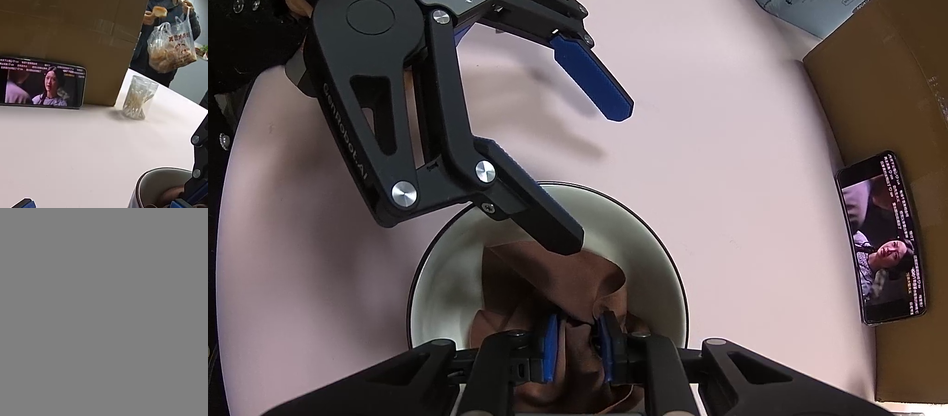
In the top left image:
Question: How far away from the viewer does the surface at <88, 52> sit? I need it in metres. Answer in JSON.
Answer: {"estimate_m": 0.44}

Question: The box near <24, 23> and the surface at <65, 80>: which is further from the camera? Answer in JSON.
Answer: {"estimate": "surface at <65, 80>"}

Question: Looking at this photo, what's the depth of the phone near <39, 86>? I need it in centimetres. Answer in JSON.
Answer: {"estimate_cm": 39}

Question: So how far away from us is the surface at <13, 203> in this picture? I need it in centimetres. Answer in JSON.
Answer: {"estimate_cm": 18}

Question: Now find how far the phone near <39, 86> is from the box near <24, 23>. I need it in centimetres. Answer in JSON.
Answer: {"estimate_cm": 11}

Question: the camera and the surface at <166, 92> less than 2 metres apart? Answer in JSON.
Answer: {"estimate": true}

